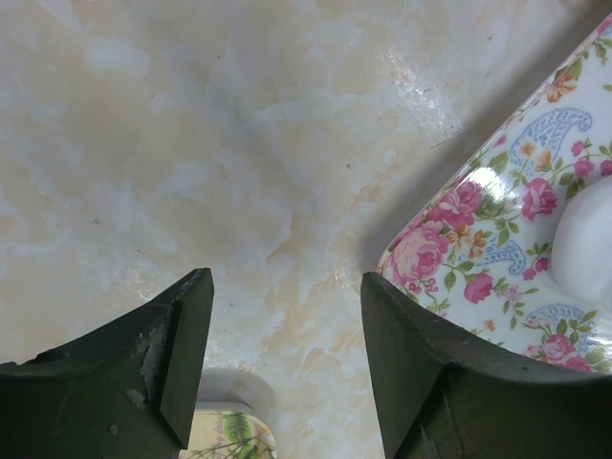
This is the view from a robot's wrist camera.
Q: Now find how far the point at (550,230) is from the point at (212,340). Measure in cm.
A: approximately 17.3cm
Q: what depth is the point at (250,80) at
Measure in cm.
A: approximately 17.5cm
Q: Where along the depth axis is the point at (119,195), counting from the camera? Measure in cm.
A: approximately 17.9cm
